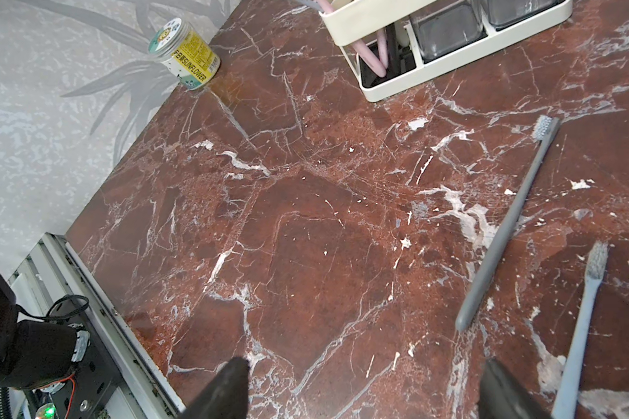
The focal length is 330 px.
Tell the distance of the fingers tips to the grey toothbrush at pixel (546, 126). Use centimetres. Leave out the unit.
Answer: 26.0
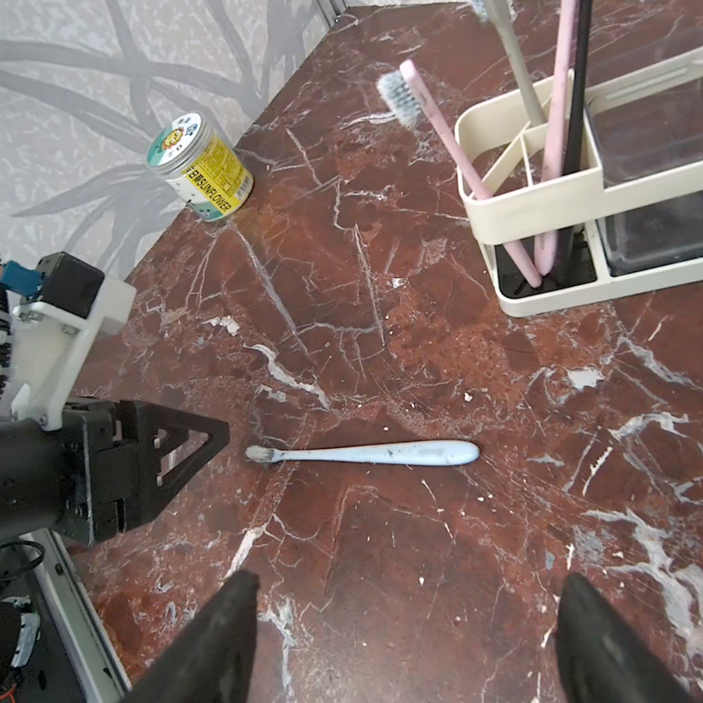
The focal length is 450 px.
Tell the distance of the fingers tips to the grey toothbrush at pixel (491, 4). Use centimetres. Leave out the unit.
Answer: 22.1
